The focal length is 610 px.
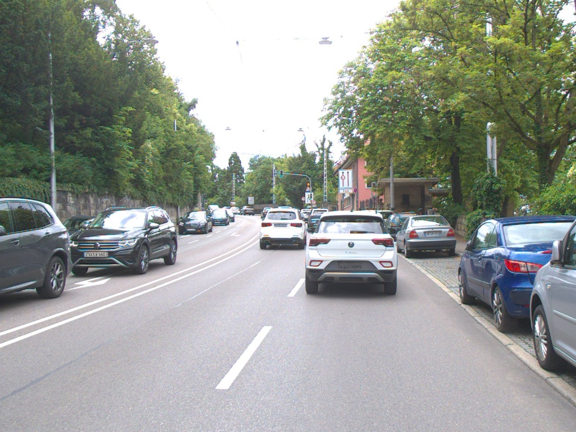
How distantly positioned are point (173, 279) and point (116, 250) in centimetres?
177

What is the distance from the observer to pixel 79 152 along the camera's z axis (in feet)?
101

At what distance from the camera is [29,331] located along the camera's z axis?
8.13m

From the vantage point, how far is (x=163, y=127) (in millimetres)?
46719

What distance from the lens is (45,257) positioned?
10.9 metres

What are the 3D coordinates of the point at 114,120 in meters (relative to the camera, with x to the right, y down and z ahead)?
(-8.93, -4.69, 32.10)

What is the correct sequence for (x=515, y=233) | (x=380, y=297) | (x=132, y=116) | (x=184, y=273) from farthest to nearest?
(x=132, y=116), (x=184, y=273), (x=380, y=297), (x=515, y=233)

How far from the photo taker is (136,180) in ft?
125

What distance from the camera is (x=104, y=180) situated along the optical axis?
31.4 meters

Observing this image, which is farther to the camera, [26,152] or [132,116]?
[132,116]

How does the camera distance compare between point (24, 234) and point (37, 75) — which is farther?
point (37, 75)

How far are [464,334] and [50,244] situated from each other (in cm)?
726

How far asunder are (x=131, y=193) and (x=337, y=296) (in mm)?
28036

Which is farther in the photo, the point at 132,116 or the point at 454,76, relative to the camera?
the point at 132,116

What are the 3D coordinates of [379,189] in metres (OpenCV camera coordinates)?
(7.43, -2.05, 49.31)

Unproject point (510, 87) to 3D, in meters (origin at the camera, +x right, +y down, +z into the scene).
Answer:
(7.38, -4.04, 19.99)

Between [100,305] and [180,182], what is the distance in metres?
40.9

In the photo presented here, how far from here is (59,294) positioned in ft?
37.1

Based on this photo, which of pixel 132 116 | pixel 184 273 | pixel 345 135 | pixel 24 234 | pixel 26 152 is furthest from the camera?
pixel 132 116

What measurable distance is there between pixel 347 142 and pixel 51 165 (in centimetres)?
1434

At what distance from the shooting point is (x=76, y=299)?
1119cm

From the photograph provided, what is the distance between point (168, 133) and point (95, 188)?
16185 mm

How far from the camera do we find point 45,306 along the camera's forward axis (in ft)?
34.3
